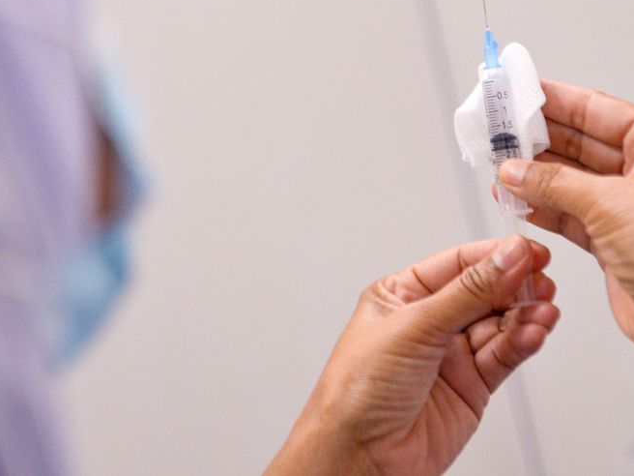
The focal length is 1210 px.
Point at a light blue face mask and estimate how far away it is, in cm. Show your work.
Pixel: (109, 246)
Edge pixels: (72, 359), (118, 83)
Apparent span = sqrt((118 - 72)**2 + (359 - 83)**2) = 280 px
Real span ~ 10.4 cm
Distance from the camera = focal length * real span / apparent span = 1210 * 10.4 / 280 = 44.9 cm
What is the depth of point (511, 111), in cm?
64.1
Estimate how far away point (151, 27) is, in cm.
66.9
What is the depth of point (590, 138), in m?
0.66
